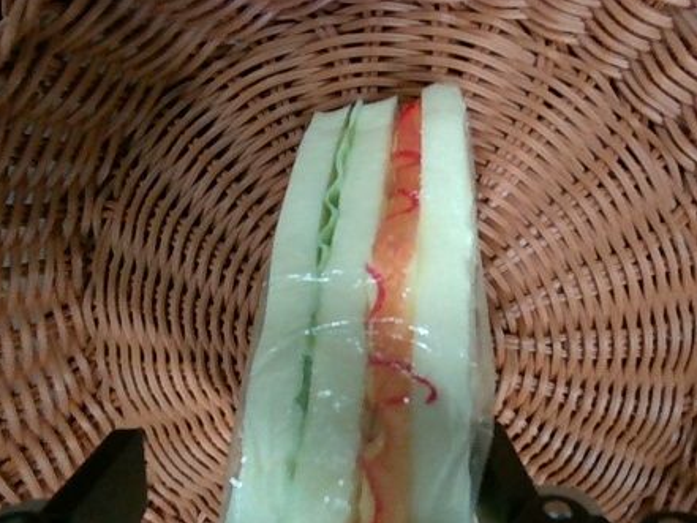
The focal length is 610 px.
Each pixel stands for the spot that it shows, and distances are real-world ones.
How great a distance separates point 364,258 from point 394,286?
0.011 meters

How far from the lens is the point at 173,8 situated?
177 mm

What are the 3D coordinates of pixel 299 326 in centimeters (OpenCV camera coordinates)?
(-1.1, 1.4, 14.0)

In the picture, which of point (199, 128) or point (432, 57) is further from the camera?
point (199, 128)

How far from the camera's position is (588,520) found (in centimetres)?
10.6

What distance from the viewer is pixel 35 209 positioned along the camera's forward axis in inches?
8.00

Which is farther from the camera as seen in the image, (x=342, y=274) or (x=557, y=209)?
(x=557, y=209)

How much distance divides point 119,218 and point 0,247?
36mm

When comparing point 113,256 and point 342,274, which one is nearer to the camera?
point 342,274

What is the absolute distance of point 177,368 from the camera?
0.227 meters

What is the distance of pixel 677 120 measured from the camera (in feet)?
0.578

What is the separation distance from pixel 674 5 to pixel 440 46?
66mm

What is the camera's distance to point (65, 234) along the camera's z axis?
0.216 m

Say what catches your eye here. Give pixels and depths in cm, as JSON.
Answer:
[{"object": "basket", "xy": [678, 237], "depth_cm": 18.8}, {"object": "sandwich", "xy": [370, 365], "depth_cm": 13.1}]

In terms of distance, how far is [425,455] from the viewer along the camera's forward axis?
123mm

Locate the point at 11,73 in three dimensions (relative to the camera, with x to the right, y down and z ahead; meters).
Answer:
(-0.091, -0.051, 0.170)

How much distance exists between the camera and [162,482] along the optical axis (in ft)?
0.794
